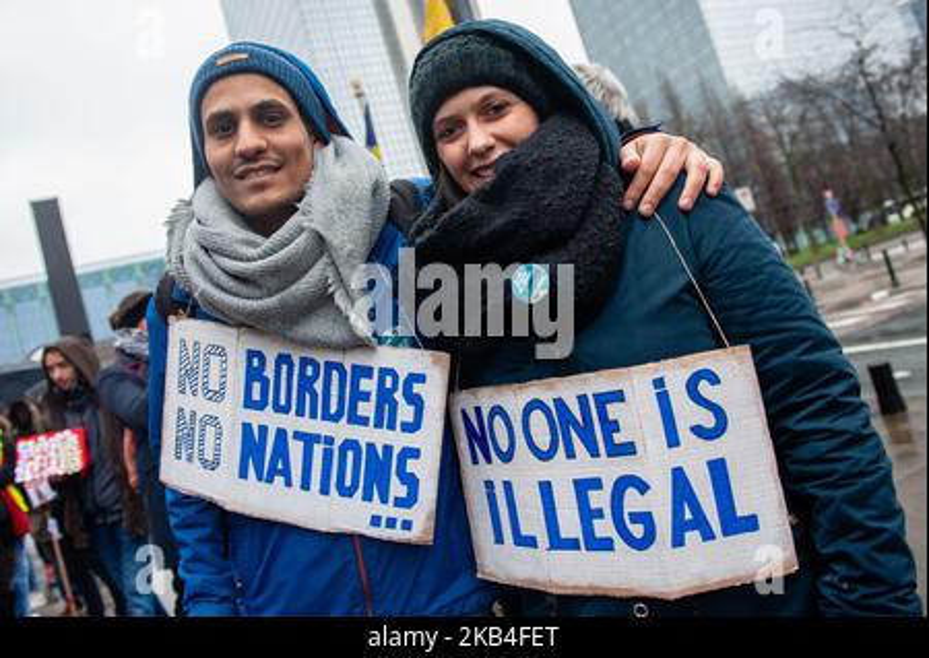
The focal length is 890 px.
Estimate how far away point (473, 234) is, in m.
1.237
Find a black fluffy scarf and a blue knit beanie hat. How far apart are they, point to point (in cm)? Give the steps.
Black fluffy scarf: at (533, 223), depth ≈ 120.7 cm
Blue knit beanie hat: at (273, 71), depth ≈ 139.1 cm
Offset across the image ≈ 47.0 cm
Depth offset = 139.1 − 120.7 = 18.4 cm
Distance = √(offset across the image² + depth offset²) = √(47.0² + 18.4²) = 50.5 cm
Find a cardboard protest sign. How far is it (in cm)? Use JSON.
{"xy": [624, 479], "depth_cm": 122.1}
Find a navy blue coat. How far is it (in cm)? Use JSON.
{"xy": [793, 407], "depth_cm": 116.6}
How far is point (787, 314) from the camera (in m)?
1.160
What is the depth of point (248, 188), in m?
1.376
